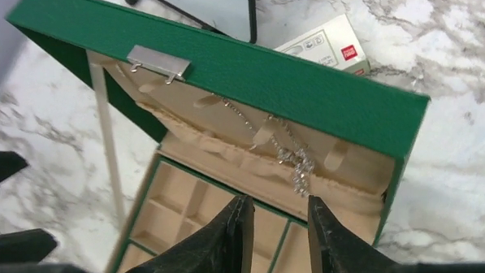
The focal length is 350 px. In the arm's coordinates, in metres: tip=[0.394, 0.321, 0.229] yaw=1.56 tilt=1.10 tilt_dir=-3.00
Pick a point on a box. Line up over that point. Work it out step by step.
Box: at (224, 112)
Where the gripper would land: (348, 219)
Error right in the image ≈ -0.052 m
Error up in the image ≈ 0.061 m
Image right, in the arm's axes = (cos(yaw), sin(yaw)) = (cos(1.56), sin(1.56)) = (0.011, 1.000)
Image up, in the arm's axes = (-sin(yaw), cos(yaw)) = (-1.000, 0.011)
Move = error right × image right + error up × image up = -0.052 × (0.011, 1.000) + 0.061 × (-1.000, 0.011) = (-0.062, -0.051) m
Goal = tip + move = (0.394, 0.321) + (-0.062, -0.051) = (0.332, 0.270) m
Length of the move = √((-0.062)² + (-0.051)²) = 0.080 m
Already lined up (within 0.02 m)? 0.080 ≥ 0.02, so no
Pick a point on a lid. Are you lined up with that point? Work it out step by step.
Lid: at (346, 106)
Where the gripper would land: (348, 219)
Error right in the image ≈ 0.032 m
Error up in the image ≈ 0.036 m
Image right, in the arm's axes = (cos(yaw), sin(yaw)) = (cos(1.56), sin(1.56)) = (0.011, 1.000)
Image up, in the arm's axes = (-sin(yaw), cos(yaw)) = (-1.000, 0.011)
Move = error right × image right + error up × image up = 0.032 × (0.011, 1.000) + 0.036 × (-1.000, 0.011) = (-0.036, 0.032) m
Goal = tip + move = (0.394, 0.321) + (-0.036, 0.032) = (0.358, 0.353) m
Length of the move = √((-0.036)² + 0.032²) = 0.048 m
Lined up (within 0.02 m)? 0.048 ≥ 0.02, so no
